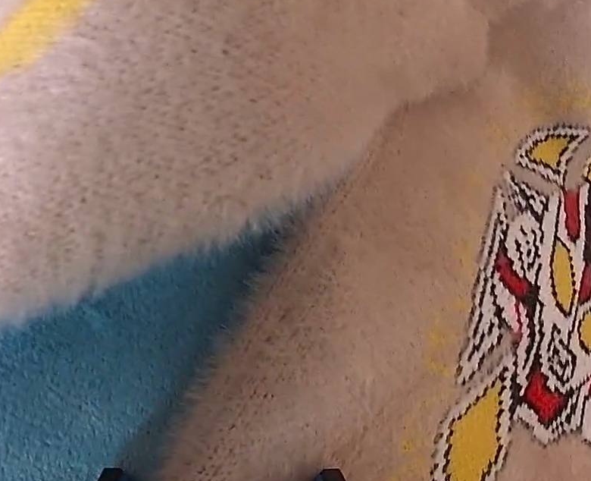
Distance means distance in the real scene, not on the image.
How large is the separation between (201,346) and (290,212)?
4.8cm

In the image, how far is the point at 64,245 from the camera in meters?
0.107

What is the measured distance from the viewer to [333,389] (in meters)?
0.125

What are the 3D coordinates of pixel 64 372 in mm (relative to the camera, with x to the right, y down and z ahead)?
(-57, 31, 102)

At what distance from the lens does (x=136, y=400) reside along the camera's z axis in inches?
4.24

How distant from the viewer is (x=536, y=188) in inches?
7.11

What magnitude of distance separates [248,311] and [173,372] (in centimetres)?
2.6

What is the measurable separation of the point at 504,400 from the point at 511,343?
2.1 centimetres

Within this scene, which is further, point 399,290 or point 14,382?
point 399,290

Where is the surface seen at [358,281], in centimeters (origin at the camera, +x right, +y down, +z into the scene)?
(1.9, 1.2, 13.8)

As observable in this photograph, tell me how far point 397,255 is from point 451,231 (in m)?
0.026

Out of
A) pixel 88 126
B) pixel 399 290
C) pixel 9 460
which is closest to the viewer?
pixel 9 460

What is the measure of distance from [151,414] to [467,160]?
0.142 metres

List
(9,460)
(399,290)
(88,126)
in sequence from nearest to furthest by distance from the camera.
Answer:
(9,460)
(88,126)
(399,290)

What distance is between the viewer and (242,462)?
0.111 m

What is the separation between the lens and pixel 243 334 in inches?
4.83

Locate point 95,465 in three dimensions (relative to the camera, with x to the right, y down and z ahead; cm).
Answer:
(-4.9, 5.5, 9.9)

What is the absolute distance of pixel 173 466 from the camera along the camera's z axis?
10.6 cm

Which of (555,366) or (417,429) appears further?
(555,366)

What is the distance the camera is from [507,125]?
188 millimetres

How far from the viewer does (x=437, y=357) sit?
0.140 metres

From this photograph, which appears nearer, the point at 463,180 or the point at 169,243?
the point at 169,243

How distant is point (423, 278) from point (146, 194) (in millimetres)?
87
